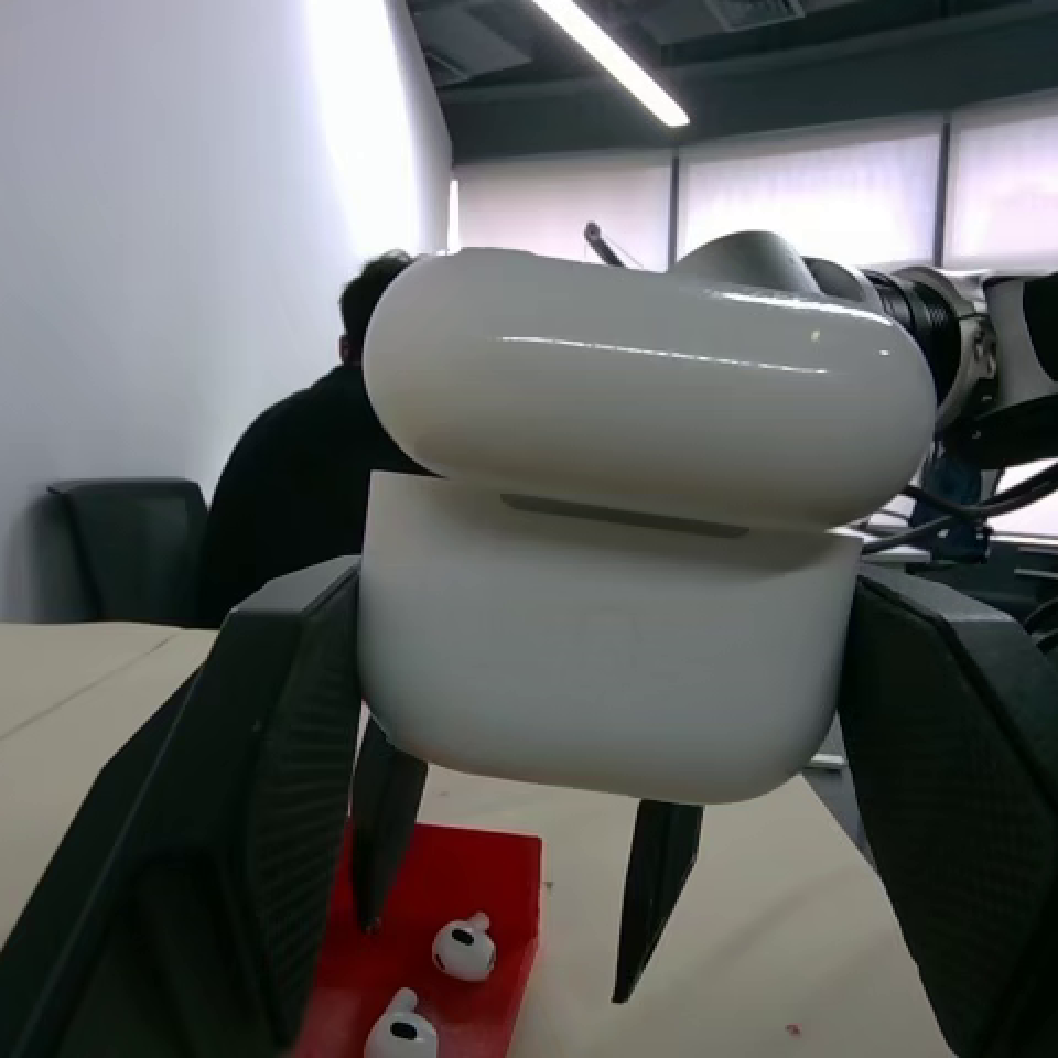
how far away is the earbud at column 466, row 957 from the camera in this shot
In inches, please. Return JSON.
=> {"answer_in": 10.4}
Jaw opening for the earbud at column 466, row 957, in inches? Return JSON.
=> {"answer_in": 0.7}
